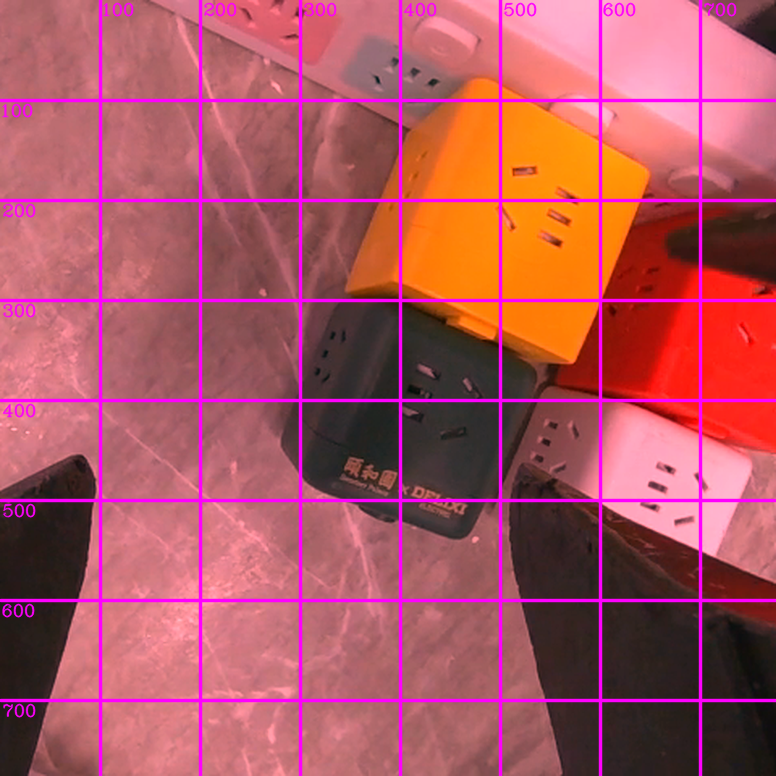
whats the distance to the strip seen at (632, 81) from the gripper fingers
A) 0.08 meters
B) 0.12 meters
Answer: B) 0.12 meters
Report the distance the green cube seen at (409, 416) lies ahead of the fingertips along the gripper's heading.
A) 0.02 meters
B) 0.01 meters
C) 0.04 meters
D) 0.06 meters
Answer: C) 0.04 meters
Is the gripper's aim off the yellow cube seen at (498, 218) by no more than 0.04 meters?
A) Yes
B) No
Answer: B) No
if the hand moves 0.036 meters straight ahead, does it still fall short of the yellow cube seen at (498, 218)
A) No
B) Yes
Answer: B) Yes
